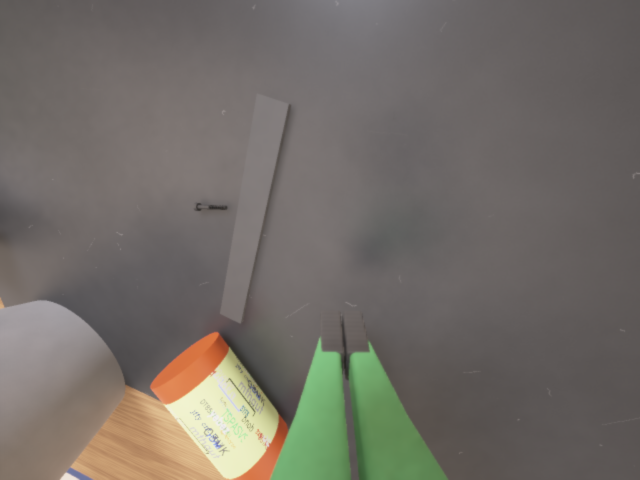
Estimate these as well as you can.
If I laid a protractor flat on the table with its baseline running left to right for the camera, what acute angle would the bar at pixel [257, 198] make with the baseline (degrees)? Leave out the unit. 72
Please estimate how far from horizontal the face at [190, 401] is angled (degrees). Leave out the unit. 31
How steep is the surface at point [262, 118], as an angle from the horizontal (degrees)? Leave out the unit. 0
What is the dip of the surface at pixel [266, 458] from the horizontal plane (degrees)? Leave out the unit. 62
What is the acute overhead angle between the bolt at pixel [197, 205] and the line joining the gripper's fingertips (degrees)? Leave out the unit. 3
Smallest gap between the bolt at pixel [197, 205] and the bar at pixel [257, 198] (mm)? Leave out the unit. 8
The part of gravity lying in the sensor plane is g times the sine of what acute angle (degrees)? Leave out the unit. 26
